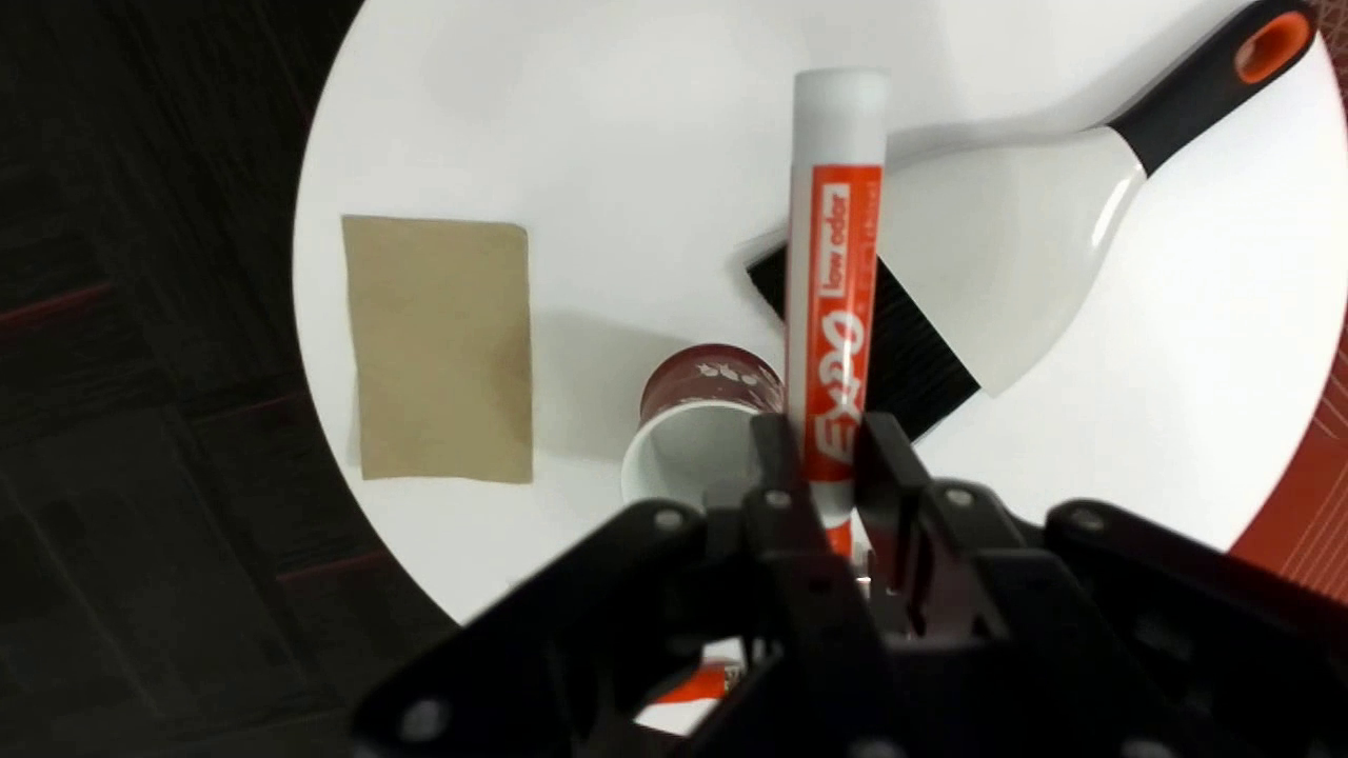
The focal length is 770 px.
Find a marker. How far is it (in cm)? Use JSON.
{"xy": [839, 284], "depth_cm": 15.0}
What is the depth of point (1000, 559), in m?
0.103
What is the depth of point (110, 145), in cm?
113.3
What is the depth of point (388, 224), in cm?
44.3
